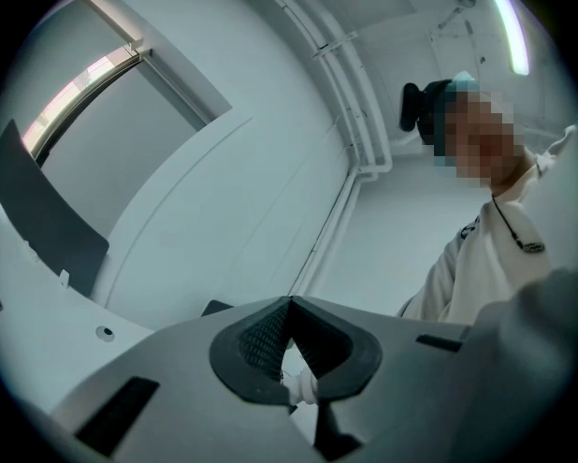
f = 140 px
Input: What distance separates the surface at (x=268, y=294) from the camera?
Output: 930 millimeters.
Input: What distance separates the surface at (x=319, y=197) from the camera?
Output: 1216 millimeters.
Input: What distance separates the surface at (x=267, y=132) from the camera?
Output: 745 millimeters.
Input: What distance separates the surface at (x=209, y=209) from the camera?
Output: 595 millimeters.
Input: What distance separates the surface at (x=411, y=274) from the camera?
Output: 897 millimeters.
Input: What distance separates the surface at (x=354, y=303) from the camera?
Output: 1015 millimeters.
